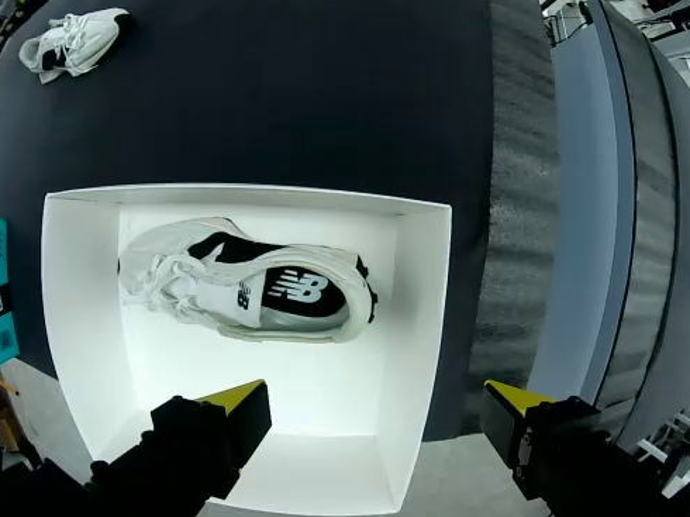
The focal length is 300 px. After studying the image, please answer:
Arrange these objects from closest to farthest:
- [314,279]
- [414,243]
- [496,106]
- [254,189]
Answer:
[254,189] < [414,243] < [314,279] < [496,106]

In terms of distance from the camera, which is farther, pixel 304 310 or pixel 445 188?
pixel 445 188

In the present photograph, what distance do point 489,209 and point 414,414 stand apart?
0.260 meters

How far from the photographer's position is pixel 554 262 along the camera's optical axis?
35.7cm

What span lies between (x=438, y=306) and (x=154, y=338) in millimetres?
355

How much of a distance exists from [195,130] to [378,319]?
1.067ft

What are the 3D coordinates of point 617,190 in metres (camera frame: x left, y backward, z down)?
(-0.562, -0.415, -0.155)

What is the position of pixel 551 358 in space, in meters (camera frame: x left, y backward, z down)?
(-0.388, -0.443, 0.189)

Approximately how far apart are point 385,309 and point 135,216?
0.343 meters

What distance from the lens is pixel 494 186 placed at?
0.339 metres

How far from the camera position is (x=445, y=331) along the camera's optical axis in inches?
13.92

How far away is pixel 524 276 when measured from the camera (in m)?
0.354

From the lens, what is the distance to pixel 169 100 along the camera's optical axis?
0.305 metres

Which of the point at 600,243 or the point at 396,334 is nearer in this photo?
the point at 396,334

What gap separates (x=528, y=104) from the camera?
0.331 meters

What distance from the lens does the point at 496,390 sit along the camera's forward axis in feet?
0.300

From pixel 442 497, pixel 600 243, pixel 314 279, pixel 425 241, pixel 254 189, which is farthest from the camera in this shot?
pixel 600 243

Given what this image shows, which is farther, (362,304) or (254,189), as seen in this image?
(362,304)

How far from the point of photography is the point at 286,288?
11.57 inches

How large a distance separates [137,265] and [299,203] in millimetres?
185

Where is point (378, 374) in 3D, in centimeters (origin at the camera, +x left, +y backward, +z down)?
(-3.9, -35.1, 14.4)

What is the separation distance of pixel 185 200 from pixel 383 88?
26.3cm

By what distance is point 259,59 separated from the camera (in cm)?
30.8
